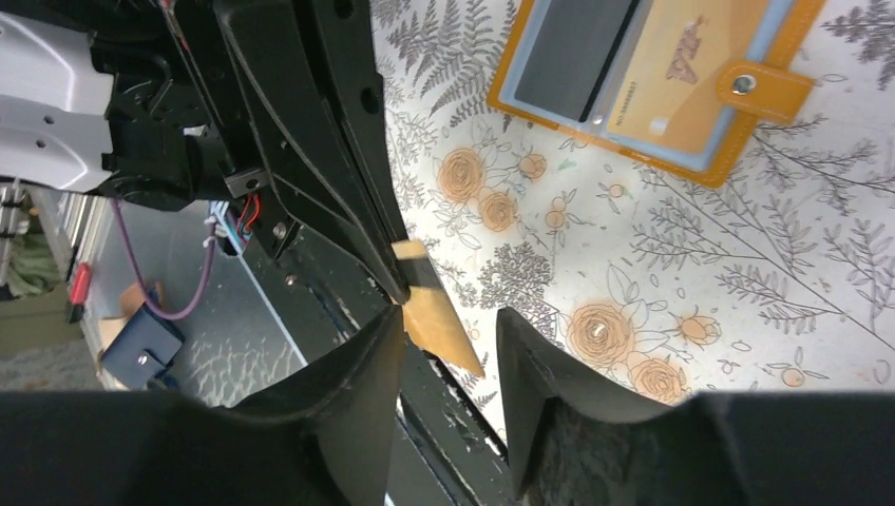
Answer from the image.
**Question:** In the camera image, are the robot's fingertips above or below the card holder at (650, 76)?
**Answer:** In the camera image, the robot's fingertips are below the card holder at (650, 76).

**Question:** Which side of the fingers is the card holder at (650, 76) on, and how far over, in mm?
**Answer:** 110 mm to the right or so.

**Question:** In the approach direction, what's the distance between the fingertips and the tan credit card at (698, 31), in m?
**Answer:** The tan credit card at (698, 31) is 0.159 m ahead.

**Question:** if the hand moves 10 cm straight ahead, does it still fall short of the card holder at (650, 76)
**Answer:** yep

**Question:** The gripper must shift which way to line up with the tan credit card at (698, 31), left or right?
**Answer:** Right, judging by the image.

